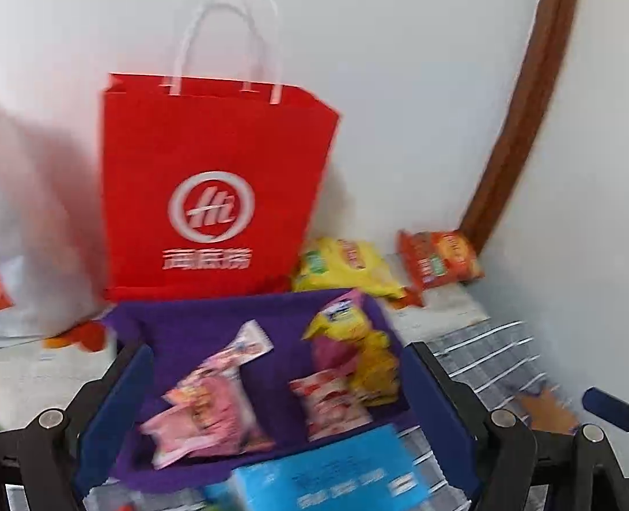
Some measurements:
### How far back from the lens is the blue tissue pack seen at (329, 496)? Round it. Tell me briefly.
That's 0.23 m.

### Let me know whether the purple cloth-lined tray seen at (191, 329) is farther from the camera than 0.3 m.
Yep

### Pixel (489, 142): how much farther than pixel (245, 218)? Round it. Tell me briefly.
Around 0.26 m, I think.

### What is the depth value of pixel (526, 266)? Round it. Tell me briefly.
0.64 m from the camera.

